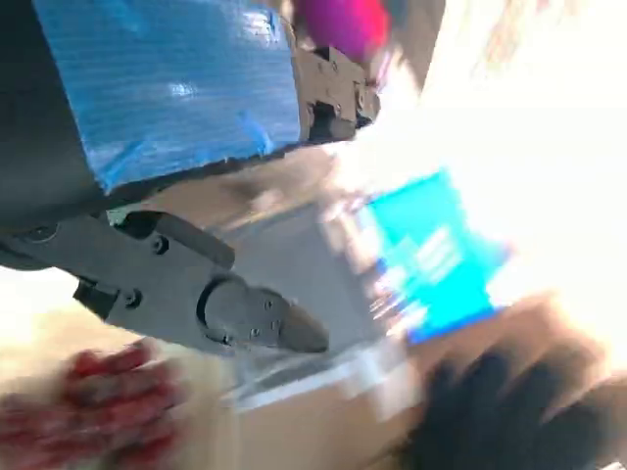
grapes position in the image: (93, 407)
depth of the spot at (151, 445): 24.3 cm
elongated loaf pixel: Not in this picture
